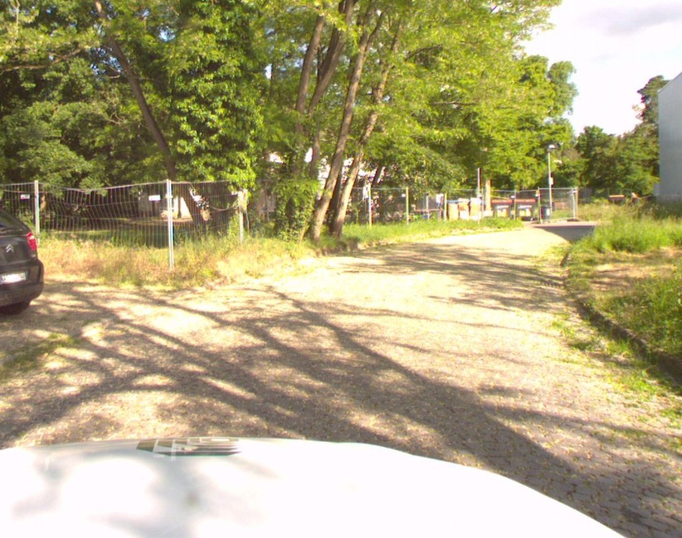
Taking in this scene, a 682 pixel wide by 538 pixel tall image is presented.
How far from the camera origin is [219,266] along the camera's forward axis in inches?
514

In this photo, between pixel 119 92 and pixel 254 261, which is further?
pixel 119 92

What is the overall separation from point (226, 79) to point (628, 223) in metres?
12.3

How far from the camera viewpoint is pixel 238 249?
1505cm

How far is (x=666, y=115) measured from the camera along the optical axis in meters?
88.0

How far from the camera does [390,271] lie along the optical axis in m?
14.5

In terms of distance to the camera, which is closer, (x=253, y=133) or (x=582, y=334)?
(x=582, y=334)

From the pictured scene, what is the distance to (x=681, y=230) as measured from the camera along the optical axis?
18231 mm

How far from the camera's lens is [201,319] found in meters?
8.21

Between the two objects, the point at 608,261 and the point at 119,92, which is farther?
the point at 119,92

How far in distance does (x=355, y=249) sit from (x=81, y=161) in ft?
51.0

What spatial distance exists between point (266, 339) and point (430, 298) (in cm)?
428

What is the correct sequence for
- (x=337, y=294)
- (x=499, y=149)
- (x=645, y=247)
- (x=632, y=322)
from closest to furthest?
(x=632, y=322), (x=337, y=294), (x=645, y=247), (x=499, y=149)

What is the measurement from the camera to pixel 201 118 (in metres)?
14.1

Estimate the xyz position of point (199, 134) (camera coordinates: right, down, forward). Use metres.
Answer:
(-3.47, -3.20, 14.62)

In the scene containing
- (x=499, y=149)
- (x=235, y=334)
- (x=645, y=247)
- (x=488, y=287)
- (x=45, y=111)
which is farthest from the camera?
(x=499, y=149)

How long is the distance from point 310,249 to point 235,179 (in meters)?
3.84

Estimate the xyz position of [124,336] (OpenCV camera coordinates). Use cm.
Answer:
(-261, 83, 719)

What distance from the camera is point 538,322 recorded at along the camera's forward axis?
9159 millimetres

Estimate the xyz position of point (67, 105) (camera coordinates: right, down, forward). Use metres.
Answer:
(-15.80, -9.21, 33.02)

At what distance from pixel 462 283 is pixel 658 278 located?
3842 millimetres

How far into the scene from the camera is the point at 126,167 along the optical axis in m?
29.5

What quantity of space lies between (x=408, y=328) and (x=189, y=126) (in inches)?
336
